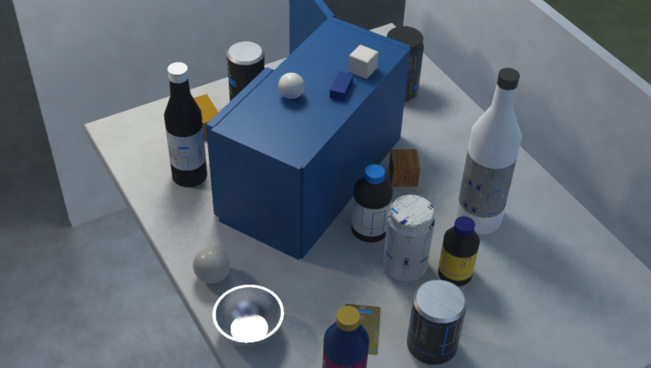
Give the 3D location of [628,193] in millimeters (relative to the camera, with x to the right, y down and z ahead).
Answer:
(491, 16, 1485)

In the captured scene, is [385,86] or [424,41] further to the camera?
[424,41]

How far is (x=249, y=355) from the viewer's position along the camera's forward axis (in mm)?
1314

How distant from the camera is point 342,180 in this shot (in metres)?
1.461

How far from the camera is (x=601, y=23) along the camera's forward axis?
2.961 meters

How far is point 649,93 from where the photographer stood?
1370 millimetres

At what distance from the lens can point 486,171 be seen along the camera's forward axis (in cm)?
138.8

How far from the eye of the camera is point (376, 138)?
1529mm

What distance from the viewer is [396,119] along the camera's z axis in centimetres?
158.2

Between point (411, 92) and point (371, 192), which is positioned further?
point (411, 92)

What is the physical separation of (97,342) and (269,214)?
833mm

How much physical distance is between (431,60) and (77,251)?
99.0 centimetres

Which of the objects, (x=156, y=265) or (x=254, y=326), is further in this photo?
(x=156, y=265)

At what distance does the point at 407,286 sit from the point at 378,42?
1.333ft

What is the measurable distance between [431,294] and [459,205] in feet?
0.861

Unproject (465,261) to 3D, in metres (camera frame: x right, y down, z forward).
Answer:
(0.209, 0.115, 1.368)

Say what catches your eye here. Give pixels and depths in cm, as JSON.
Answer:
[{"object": "bowl", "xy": [248, 315], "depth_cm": 135.8}, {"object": "ball", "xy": [291, 85], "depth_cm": 137.5}]

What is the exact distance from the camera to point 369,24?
292.3 cm
